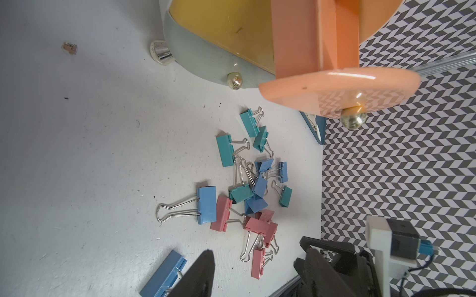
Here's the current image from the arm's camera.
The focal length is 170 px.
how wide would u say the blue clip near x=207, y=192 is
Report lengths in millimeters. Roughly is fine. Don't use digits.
twenty-eight millimetres
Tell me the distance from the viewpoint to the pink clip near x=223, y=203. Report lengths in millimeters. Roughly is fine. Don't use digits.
two hundred eighty millimetres
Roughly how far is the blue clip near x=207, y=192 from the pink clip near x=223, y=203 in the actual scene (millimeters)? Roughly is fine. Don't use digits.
forty-one millimetres
